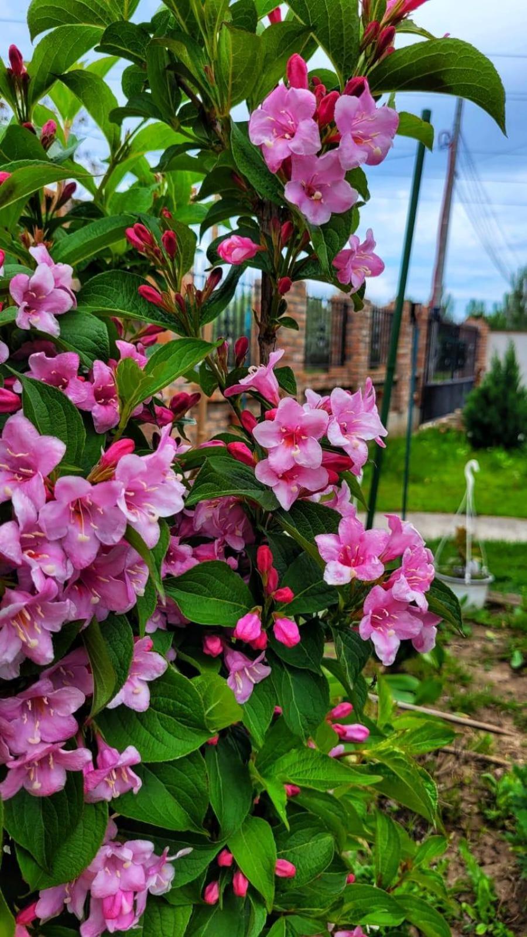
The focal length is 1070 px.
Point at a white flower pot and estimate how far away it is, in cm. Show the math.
Pixel: (468, 590)
Endpoints: (437, 577), (486, 595)
Size in the image = sqrt((486 - 437)^2 + (595 - 577)^2) = 52 px
True size: about 19.3 cm
Depth = focal length * true size / size in the image = 1070 * 19.3 / 52 = 397.1 cm
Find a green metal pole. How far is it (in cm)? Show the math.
Pixel: (397, 318)
Endpoints: (369, 526), (425, 110)
Size in the image = sqrt((425 - 369)^2 + (526 - 110)^2) = 420 px
True size: about 112.4 cm
Depth = focal length * true size / size in the image = 1070 * 112.4 / 420 = 286.4 cm
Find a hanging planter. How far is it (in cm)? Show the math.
Pixel: (465, 553)
Endpoints: (467, 463), (467, 604)
Size in the image = 604 - 463 = 141 px
True size: about 53.1 cm
Depth = focal length * true size / size in the image = 1070 * 53.1 / 141 = 403.0 cm
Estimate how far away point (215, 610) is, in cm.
156.7
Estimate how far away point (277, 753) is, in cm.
171.4
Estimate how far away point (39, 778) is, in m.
1.489
